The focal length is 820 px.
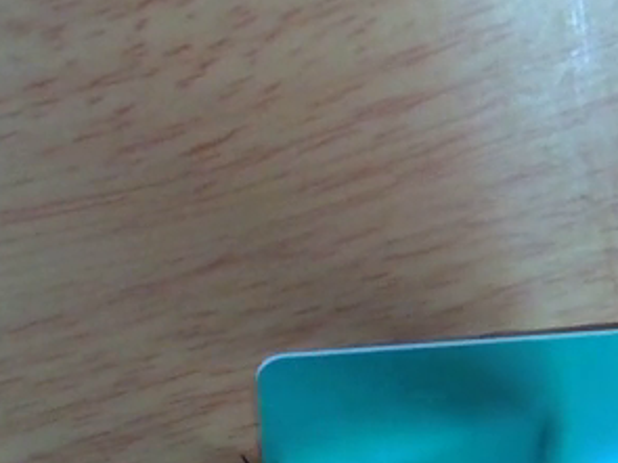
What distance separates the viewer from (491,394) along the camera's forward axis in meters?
0.091

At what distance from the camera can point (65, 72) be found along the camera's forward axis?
0.225ft

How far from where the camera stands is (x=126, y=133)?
0.072 metres

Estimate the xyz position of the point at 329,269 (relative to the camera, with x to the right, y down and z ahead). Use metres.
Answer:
(0.002, 0.004, 0.081)

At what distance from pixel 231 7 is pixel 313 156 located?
0.049ft

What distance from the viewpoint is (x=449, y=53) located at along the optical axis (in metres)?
0.069

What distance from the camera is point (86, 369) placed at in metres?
0.085

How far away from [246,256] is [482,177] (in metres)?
0.024

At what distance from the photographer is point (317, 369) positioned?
88 mm

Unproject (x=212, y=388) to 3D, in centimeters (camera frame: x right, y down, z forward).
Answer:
(-1.0, 1.6, 8.8)

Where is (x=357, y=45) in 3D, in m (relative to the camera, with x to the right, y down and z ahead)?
(0.004, -0.016, 0.069)

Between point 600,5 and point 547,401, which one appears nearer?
point 600,5

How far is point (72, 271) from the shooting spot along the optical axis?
0.079 meters

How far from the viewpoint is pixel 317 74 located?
70mm

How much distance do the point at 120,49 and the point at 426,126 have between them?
27 mm

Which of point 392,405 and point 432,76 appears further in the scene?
point 392,405

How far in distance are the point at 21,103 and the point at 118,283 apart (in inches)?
0.76

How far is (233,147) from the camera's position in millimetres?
73

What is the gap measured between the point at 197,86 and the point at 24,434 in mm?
44
